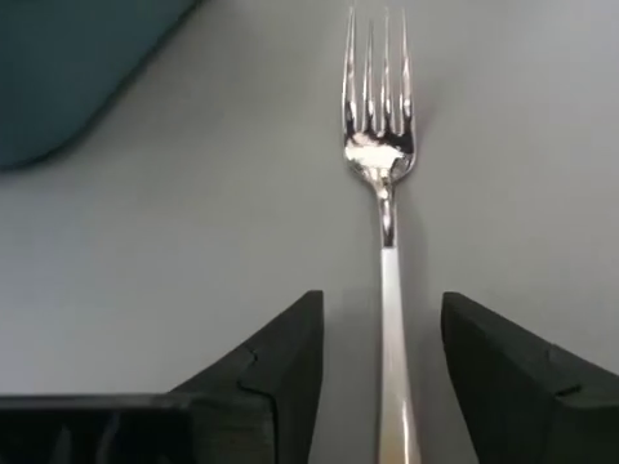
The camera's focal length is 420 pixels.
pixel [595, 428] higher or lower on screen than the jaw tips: lower
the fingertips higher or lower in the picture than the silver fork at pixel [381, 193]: lower
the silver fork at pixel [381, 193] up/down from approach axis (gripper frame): 0.023 meters up
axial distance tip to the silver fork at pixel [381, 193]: 0.030 meters
